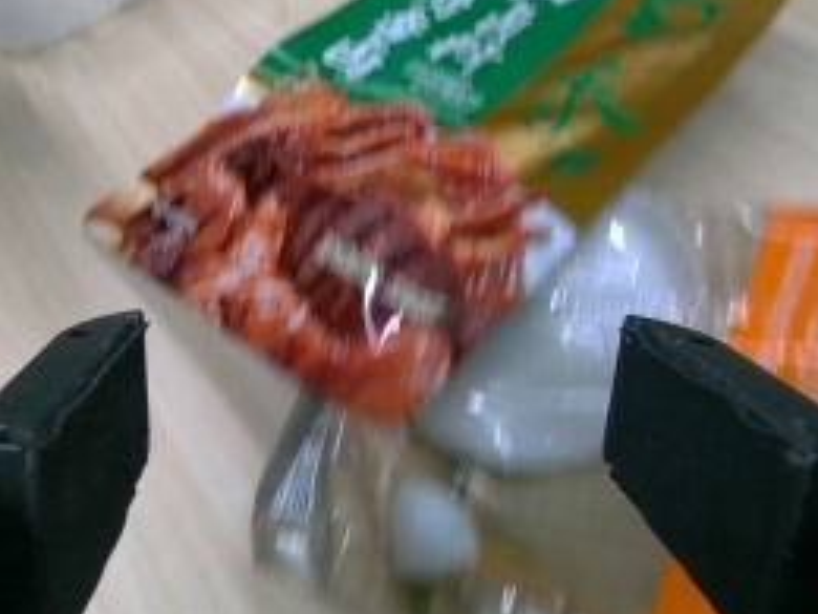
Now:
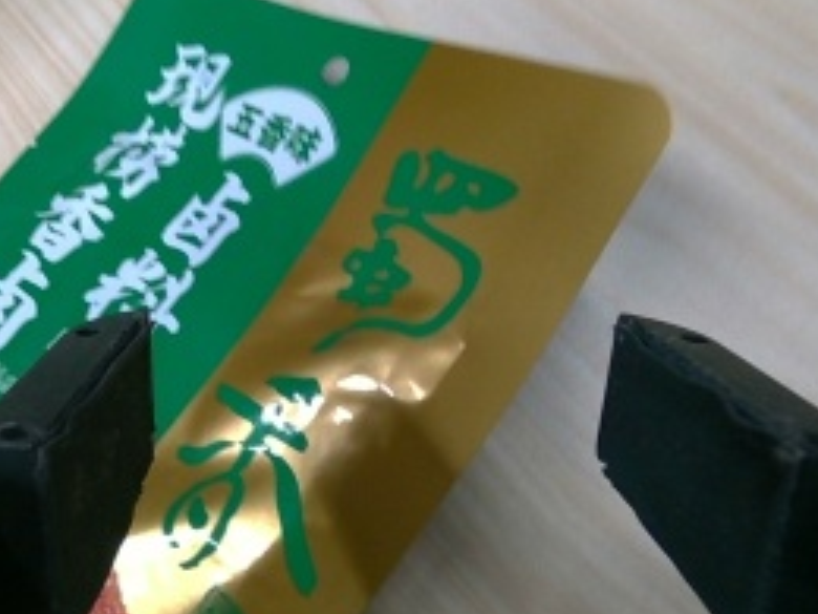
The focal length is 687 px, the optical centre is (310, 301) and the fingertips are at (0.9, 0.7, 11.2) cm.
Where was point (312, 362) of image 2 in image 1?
[610, 57]
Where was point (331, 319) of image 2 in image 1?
[614, 42]
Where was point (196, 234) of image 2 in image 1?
[500, 29]
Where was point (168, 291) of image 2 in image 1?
[487, 51]
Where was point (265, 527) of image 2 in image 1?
[588, 124]
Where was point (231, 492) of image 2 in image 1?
[564, 110]
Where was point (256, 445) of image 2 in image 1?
[578, 93]
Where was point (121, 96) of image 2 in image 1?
out of view
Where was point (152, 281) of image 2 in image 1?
[474, 48]
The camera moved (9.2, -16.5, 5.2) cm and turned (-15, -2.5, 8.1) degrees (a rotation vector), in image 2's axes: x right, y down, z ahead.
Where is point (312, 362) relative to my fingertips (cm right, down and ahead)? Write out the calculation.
In image 1: (610, 57)
Lens distortion: small
With the camera's turn undone = (610, 57) rotated by (15, 2.5, -8.1) degrees = (638, -233)
Disparity in y = -233 − 362 = -595 px
Pixels from centre = -233 − 301 = -534 px
Depth = (focal length × move down − pixels from centre × move ahead) ÷ disparity = (687 × (-16.5) − (-534) × 5.2) ÷ (-595) = (-11335.5 − (-2776.8)) ÷ (-595) = -8558.7 ÷ (-595) = 14.4 cm
Right of the camera = (x − centre x) × depth ÷ focal length = (312 − 310) × 14.4 ÷ 687 = 0.0 cm
Down from the camera = (y − centre y) × depth ÷ focal length = (362 − 301) × 14.4 ÷ 687 = 1.3 cm
From the fingertips = (right, down, depth) − fingertips = (0.0, 1.3, 14.4) − (0.9, 0.7, 11.2) = (-0.9, 0.6, 3.2) cm
Between the fingers? no
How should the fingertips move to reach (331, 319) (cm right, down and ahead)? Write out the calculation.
In image 1: (614, 42)
Lens distortion: small
With the camera's turn undone = (614, 42) rotated by (15, 2.5, -8.1) degrees = (643, -254)
Disparity in y = -254 − 319 = -573 px
Pixels from centre = -254 − 301 = -555 px
Depth = (focal length × move down − pixels from centre × move ahead) ÷ disparity = (687 × (-16.5) − (-555) × 5.2) ÷ (-573) = (-11335.5 − (-2886)) ÷ (-573) = -8449.5 ÷ (-573) = 14.7 cm
Right of the camera = (x − centre x) × depth ÷ focal length = (331 − 310) × 14.7 ÷ 687 = 0.4 cm
Down from the camera = (y − centre y) × depth ÷ focal length = (319 − 301) × 14.7 ÷ 687 = 0.4 cm
From the fingertips = (right, down, depth) − fingertips = (0.4, 0.4, 14.7) − (0.9, 0.7, 11.2) = (-0.5, -0.3, 3.5) cm
Between the fingers? no
